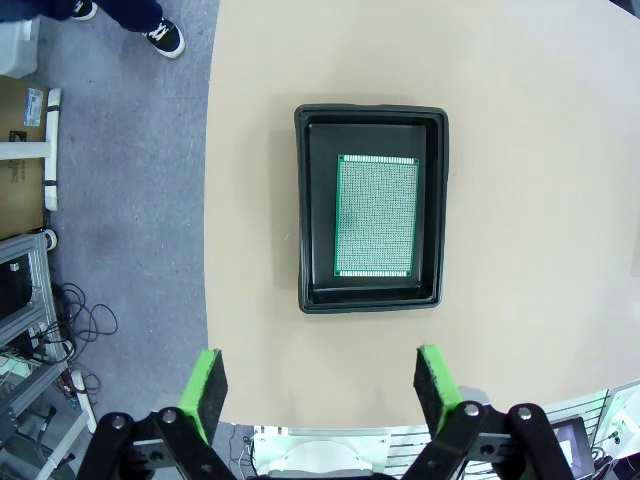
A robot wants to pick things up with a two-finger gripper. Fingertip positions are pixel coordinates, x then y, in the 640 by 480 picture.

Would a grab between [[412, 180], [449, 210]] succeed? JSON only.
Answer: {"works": false, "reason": "off_balance"}

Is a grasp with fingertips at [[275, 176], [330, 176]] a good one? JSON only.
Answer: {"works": true}

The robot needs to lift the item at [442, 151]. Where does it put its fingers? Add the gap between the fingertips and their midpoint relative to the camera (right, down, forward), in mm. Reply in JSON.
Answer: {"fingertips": [[409, 212], [451, 211]], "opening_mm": 45, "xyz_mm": [109, -31, 342]}

